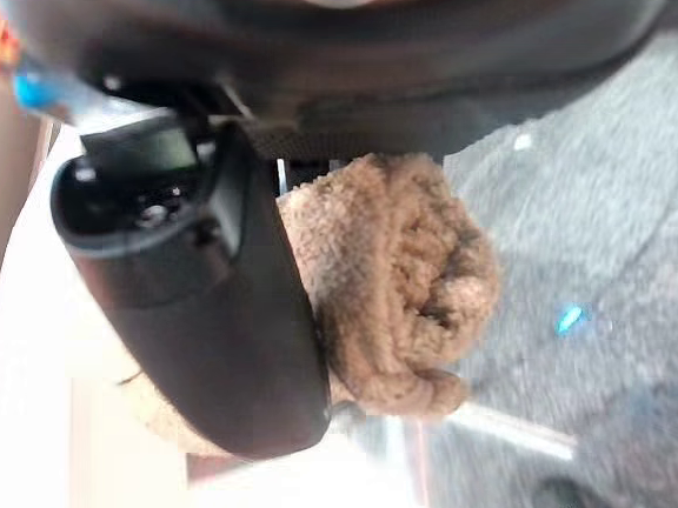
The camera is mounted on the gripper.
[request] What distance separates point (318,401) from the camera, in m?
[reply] 0.085m.
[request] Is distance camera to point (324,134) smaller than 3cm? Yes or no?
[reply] No.
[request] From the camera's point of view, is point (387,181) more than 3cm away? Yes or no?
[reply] Yes.
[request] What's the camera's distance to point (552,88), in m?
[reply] 0.062m.
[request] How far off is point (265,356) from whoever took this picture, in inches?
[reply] 3.0in.
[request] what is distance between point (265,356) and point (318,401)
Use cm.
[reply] 1.9cm.
